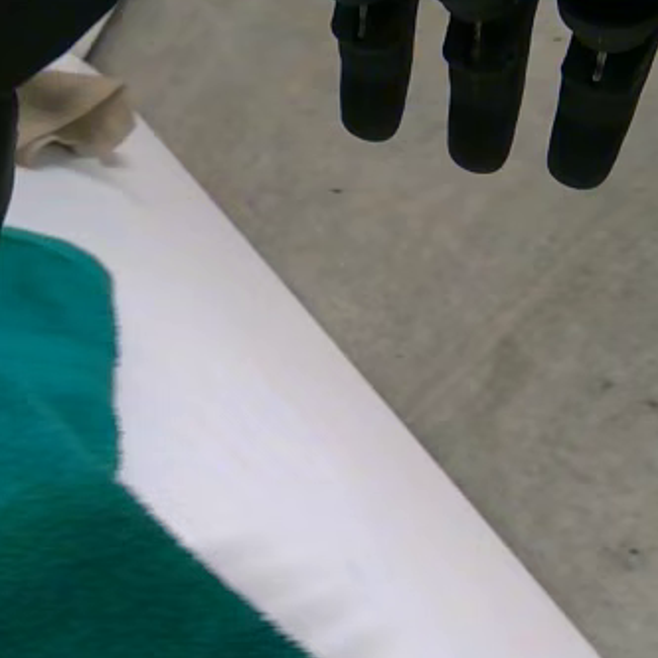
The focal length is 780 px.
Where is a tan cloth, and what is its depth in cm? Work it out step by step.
Location: (78, 111)
Endpoints: (75, 74), (75, 151)
Apparent size = 151 - 74 = 77 px
Physical size ~ 5.7 cm
Depth = focal length * physical size / apparent size = 780 * 5.7 / 77 = 57.7 cm
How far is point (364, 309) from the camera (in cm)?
73.0
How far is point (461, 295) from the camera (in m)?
0.683
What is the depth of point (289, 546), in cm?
41.6
